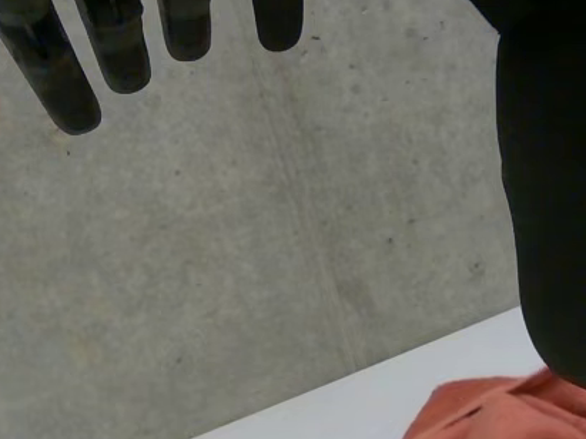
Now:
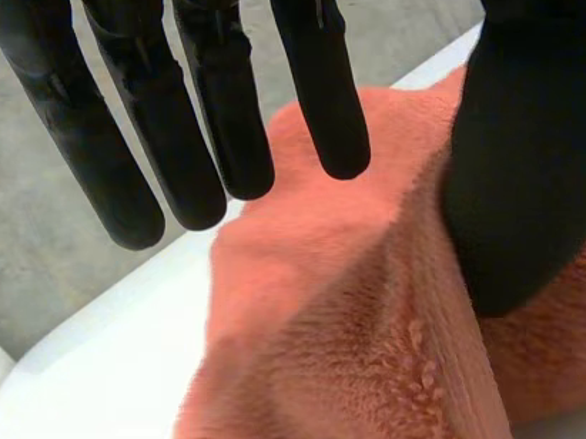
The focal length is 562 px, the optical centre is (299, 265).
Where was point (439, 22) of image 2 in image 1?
[342, 358]
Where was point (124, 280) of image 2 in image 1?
out of view
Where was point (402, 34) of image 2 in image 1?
[313, 361]
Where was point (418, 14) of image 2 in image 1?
[327, 350]
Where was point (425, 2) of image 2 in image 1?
[335, 342]
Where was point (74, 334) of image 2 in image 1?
out of view
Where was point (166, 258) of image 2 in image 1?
out of view
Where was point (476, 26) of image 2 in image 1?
[368, 369]
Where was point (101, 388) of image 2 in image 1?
out of view
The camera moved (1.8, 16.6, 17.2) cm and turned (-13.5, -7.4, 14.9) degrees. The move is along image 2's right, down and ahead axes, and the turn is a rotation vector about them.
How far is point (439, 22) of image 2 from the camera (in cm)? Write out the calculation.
In image 1: (342, 358)
Lens distortion: small
Corrected for the turn = (342, 358) rotated by (13.5, 7.4, -14.9) degrees = (421, 203)
Disparity in y = 203 - 22 = 181 px
Pixels from centre = 203 - 265 = -62 px
Depth = (focal length * move down - pixels from centre * move ahead) / disparity = (562 * 16.6 - (-62) * 17.2) / 181 = (9329.2 - (-1066.4)) / 181 = 10395.6 / 181 = 57.4 cm
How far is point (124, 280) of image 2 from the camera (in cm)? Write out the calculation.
In image 1: out of view, so can't triangulate
Depth: about 56.6 cm
